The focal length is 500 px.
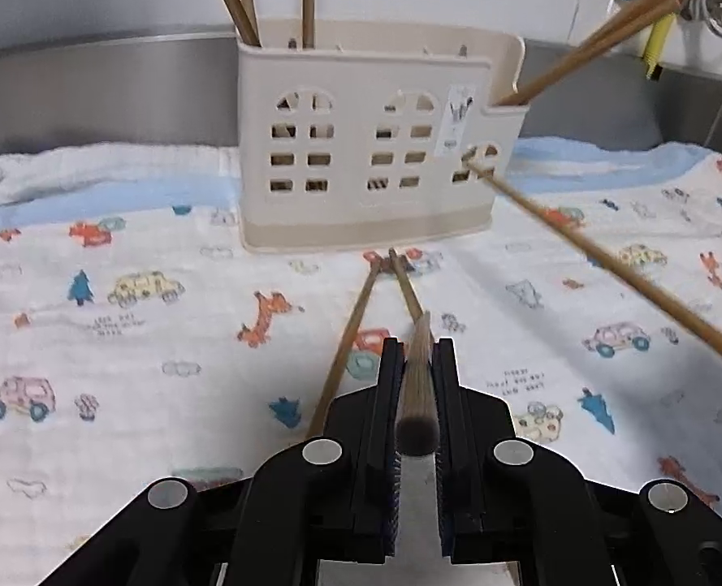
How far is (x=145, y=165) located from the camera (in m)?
0.36

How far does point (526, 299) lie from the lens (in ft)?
1.08

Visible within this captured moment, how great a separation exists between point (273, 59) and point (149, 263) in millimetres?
159

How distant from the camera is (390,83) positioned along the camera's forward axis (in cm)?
26.1

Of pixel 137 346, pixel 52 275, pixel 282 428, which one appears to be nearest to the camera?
pixel 282 428

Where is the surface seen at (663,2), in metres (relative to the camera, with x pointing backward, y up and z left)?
(-0.207, 0.160, -0.168)

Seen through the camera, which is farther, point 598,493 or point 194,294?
point 194,294

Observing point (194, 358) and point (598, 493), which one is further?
point (194, 358)

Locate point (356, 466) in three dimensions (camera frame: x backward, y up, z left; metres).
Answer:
(-0.085, -0.031, 0.001)

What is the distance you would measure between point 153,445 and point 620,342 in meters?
0.29

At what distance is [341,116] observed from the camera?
0.892 feet

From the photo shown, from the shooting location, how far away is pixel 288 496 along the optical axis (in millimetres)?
75

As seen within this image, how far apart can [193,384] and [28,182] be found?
22.8cm

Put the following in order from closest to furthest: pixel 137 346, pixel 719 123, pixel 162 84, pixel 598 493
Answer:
pixel 598 493
pixel 137 346
pixel 162 84
pixel 719 123

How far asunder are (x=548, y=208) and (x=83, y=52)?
1.335 feet

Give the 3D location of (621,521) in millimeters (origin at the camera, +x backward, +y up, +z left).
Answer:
(-68, -39, -41)

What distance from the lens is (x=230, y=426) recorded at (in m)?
0.24

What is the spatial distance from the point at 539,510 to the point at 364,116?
0.814 ft

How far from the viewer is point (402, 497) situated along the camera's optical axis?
0.23 m

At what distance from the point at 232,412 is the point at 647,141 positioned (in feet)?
1.88

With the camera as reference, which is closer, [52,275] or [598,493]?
[598,493]

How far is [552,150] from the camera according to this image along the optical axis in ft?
1.59

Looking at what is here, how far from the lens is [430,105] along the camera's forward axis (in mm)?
279
